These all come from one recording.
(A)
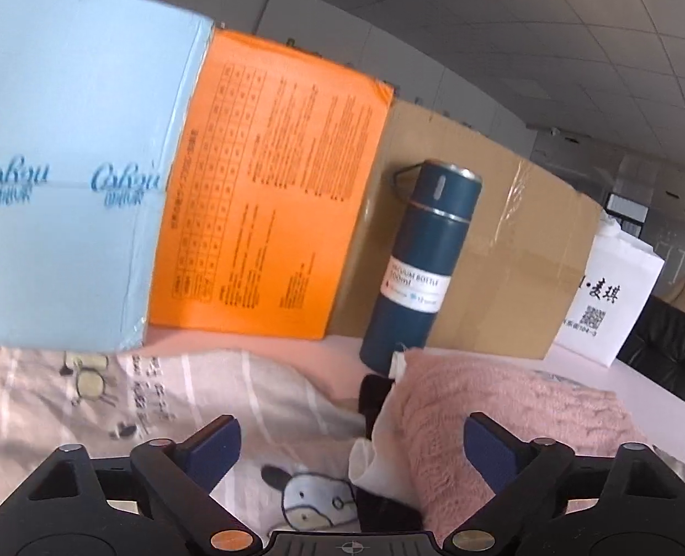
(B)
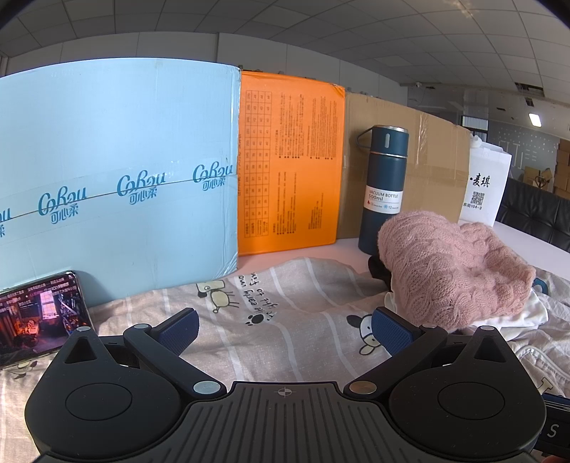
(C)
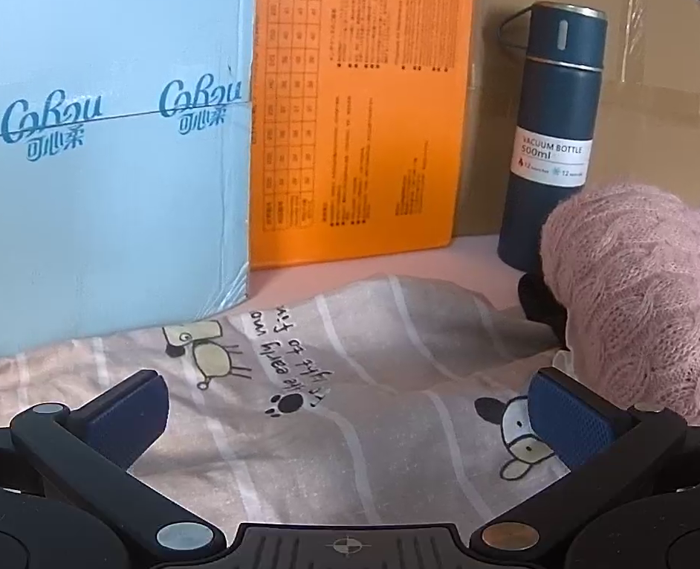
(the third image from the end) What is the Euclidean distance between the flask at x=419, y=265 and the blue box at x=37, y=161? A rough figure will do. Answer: 33 centimetres
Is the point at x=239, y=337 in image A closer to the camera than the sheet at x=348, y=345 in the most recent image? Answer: no
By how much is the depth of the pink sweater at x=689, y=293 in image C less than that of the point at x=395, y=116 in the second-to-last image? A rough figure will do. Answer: 23 centimetres
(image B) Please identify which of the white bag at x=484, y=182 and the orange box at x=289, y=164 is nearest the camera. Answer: the orange box
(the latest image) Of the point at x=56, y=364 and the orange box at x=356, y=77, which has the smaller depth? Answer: the point at x=56, y=364
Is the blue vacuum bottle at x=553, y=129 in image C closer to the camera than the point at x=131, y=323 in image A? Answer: no
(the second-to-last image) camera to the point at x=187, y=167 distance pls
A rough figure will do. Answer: 26 centimetres
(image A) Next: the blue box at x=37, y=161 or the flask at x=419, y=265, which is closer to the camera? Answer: the blue box
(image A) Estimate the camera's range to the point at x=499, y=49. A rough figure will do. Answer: 341 centimetres
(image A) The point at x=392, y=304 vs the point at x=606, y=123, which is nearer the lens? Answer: the point at x=392, y=304
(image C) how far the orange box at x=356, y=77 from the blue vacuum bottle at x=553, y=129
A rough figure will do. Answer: 16 centimetres
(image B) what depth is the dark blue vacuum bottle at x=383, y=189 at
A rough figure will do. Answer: 40 centimetres
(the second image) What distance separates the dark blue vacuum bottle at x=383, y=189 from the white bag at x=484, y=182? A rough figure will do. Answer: 51 centimetres
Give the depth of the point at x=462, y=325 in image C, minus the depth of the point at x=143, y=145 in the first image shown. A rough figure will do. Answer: 7 centimetres
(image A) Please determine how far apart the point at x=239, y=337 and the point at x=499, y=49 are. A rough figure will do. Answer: 415 centimetres
